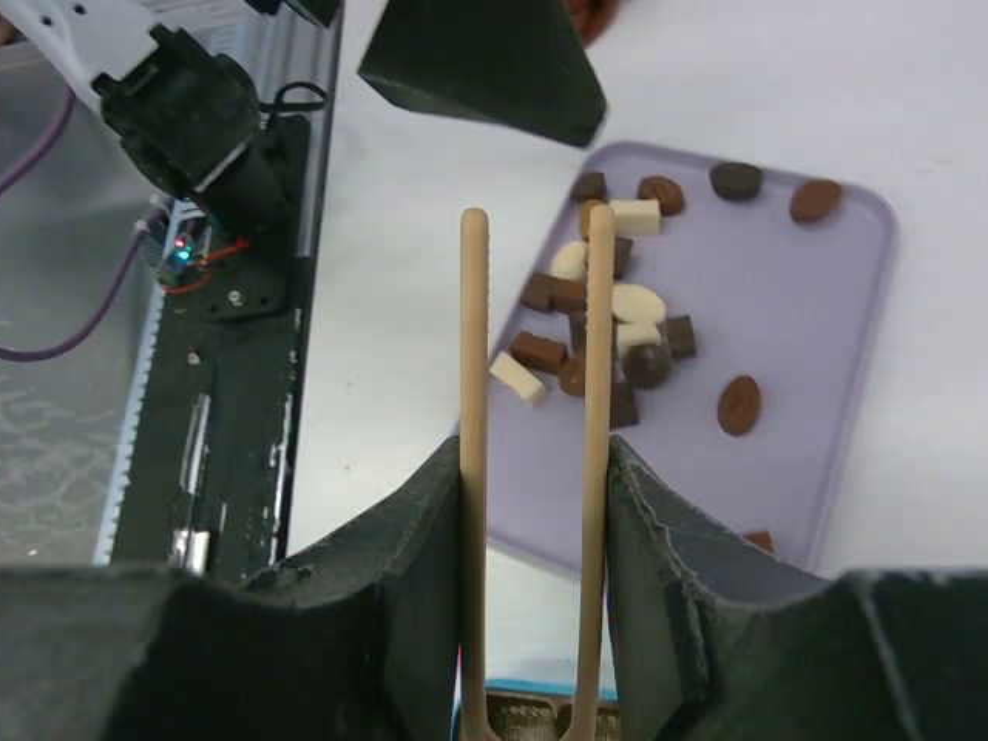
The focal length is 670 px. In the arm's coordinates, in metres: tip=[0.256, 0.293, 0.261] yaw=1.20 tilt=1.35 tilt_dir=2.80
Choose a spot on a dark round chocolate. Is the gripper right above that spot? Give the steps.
Dark round chocolate: at (647, 362)
Going straight down, the gripper lands at: (601, 598)
Gap right in the picture ~ 0.034 m
Gap up in the picture ~ 0.131 m
Picture right, in the arm's axes = (cos(yaw), sin(yaw)) = (cos(1.20), sin(1.20)) = (0.362, 0.932)
Picture up, in the arm's axes = (-sin(yaw), cos(yaw)) = (-0.932, 0.362)
Move = gap right * picture right + gap up * picture up = 0.034 * (0.362, 0.932) + 0.131 * (-0.932, 0.362) = (-0.110, 0.079) m
Target = tip + move = (0.256, 0.293) + (-0.110, 0.079) = (0.146, 0.372) m
Distance to move = sqrt((-0.110)**2 + 0.079**2) = 0.135 m
Lined up (within 0.02 m)? 0.135 >= 0.02, so no
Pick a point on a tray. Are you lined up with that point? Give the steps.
Tray: at (774, 281)
Going straight down, the gripper lands at: (601, 598)
Gap right in the picture ~ 0.120 m
Gap up in the picture ~ 0.195 m
Picture right, in the arm's axes = (cos(yaw), sin(yaw)) = (cos(1.20), sin(1.20)) = (0.362, 0.932)
Picture up, in the arm's axes = (-sin(yaw), cos(yaw)) = (-0.932, 0.362)
Move = gap right * picture right + gap up * picture up = 0.120 * (0.362, 0.932) + 0.195 * (-0.932, 0.362) = (-0.138, 0.182) m
Target = tip + move = (0.256, 0.293) + (-0.138, 0.182) = (0.118, 0.475) m
Distance to move = sqrt((-0.138)**2 + 0.182**2) = 0.228 m
Lined up (within 0.02 m)? 0.228 >= 0.02, so no
